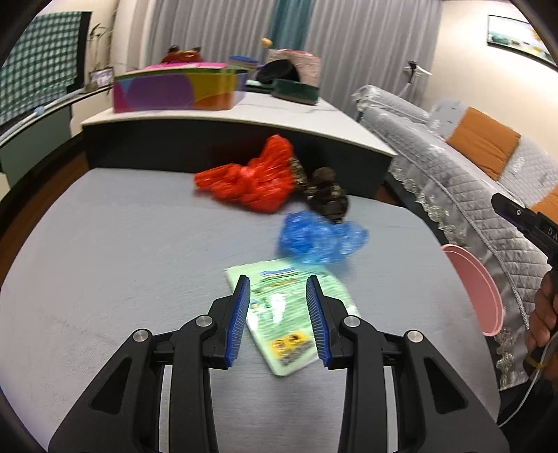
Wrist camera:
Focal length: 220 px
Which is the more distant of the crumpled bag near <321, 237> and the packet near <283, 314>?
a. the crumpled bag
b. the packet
a
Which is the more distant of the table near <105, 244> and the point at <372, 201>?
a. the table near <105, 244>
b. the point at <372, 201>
b
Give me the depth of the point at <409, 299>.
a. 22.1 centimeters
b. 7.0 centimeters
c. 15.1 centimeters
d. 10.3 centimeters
a
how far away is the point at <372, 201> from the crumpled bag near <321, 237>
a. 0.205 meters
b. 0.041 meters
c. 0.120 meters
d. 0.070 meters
a
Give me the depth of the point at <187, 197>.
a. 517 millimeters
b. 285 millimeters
b
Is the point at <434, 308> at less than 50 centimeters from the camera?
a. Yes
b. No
a
